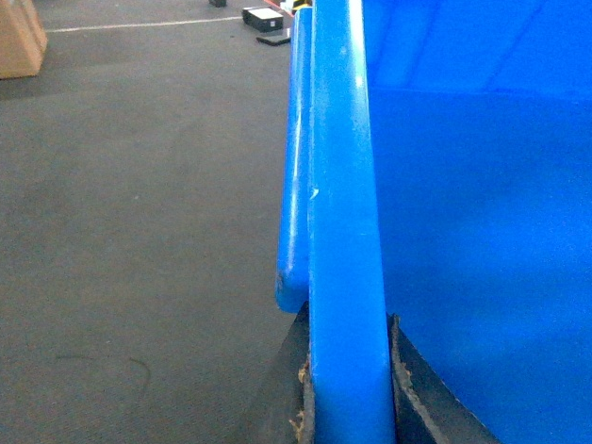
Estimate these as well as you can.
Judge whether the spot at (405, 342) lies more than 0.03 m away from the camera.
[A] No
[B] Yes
B
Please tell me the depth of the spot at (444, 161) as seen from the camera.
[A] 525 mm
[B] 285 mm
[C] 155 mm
B
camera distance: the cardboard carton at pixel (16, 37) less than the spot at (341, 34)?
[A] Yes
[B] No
B
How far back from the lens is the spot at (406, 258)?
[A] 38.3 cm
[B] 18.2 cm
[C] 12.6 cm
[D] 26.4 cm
D
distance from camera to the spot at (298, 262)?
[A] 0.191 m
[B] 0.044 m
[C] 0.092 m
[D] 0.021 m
C
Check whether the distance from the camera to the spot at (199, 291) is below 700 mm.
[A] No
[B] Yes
B
